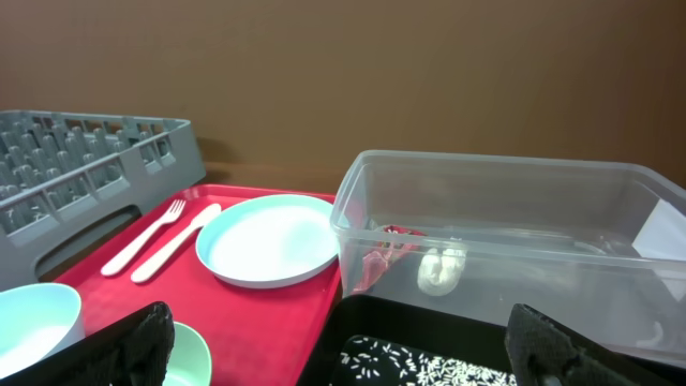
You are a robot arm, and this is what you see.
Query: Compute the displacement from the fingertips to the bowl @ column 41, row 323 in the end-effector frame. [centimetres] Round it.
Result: 27 centimetres to the left, 17 centimetres down, 16 centimetres forward
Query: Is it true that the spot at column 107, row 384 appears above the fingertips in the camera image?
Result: no
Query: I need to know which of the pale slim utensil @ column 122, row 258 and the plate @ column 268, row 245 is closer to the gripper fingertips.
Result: the plate
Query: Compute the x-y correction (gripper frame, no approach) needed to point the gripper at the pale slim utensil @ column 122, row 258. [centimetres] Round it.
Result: 26 centimetres to the left, 17 centimetres down
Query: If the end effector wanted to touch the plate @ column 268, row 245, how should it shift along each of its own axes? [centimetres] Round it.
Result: 9 centimetres to the left, 17 centimetres down, 30 centimetres forward
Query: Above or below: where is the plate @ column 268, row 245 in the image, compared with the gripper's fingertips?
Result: above
